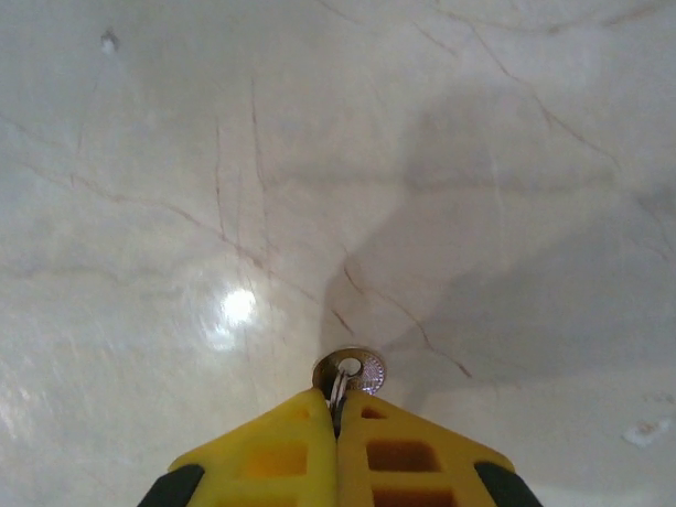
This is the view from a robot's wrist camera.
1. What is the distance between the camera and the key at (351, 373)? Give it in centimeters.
9.6
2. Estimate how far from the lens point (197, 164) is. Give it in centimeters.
9.0
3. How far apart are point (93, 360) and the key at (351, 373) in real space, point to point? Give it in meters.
0.065
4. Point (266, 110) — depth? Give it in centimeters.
8.5
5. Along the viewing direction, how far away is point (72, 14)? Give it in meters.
0.086
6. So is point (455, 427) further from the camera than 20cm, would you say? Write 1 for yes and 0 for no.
0
